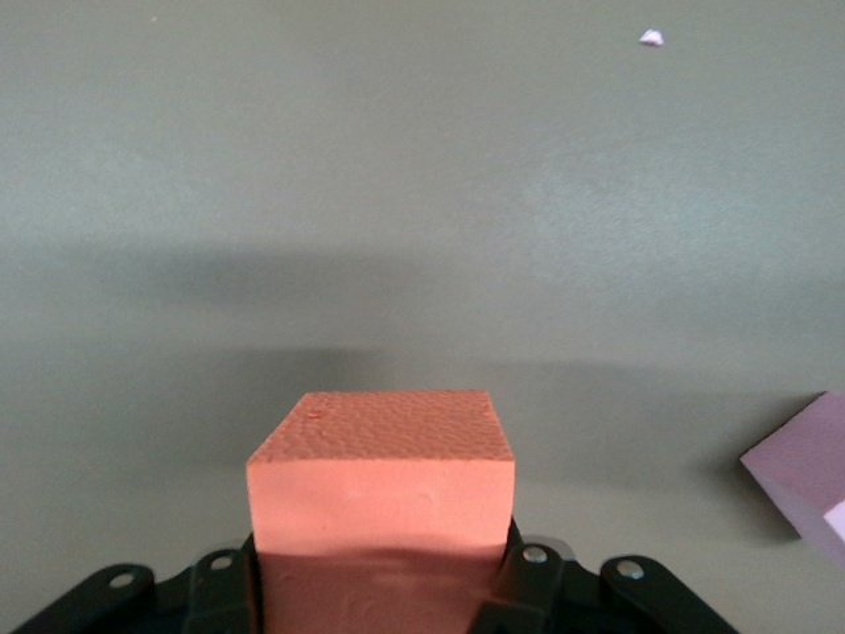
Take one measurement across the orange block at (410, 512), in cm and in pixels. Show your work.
Real span ~ 5.6 cm
Opposite edges: (251, 512), (511, 512)
Apparent span = 511 - 251 = 260 px
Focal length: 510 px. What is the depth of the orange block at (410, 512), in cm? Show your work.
Depth = focal length * real span / apparent span = 510 * 5.6 / 260 = 11.0 cm
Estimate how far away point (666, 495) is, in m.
0.282
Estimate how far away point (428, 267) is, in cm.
26.8
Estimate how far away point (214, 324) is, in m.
0.277
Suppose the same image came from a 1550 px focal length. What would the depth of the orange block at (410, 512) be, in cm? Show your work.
Depth = focal length * real span / apparent span = 1550 * 5.6 / 260 = 33.4 cm
